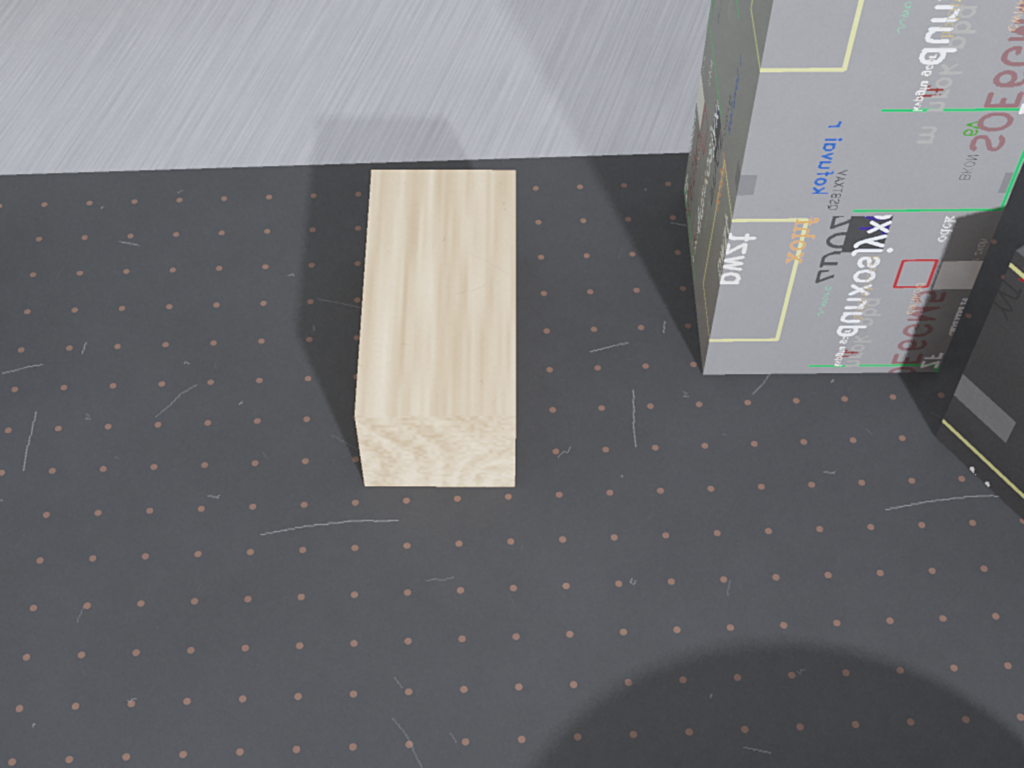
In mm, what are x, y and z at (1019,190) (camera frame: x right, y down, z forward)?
(166, -63, 506)

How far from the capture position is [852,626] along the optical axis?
0.42 meters

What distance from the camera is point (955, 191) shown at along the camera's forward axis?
1.303 ft

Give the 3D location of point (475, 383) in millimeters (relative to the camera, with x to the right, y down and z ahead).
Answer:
(-10, 0, 417)

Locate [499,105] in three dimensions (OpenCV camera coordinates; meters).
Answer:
(-0.004, -0.095, 0.527)

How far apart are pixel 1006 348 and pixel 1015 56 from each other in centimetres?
8.1

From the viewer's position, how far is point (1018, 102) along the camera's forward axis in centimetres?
37.1

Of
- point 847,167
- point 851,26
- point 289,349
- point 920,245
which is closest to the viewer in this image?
point 851,26

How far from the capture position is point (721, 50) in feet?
1.38

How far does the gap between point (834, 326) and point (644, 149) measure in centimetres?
10.6

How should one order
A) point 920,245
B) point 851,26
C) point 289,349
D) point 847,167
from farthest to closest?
point 289,349, point 920,245, point 847,167, point 851,26

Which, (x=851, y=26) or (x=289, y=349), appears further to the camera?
(x=289, y=349)

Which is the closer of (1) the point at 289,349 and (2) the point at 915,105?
(2) the point at 915,105

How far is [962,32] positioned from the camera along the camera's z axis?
35.2 cm

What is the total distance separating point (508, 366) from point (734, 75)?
3.82 inches

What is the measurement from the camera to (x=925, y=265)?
0.42 metres

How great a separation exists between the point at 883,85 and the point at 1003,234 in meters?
0.15

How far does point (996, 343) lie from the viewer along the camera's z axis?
40.6cm

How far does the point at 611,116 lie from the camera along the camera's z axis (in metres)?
0.52

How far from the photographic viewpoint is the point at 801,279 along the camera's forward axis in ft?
1.40

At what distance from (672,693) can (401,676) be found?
7.1 cm

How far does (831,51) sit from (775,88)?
0.053ft
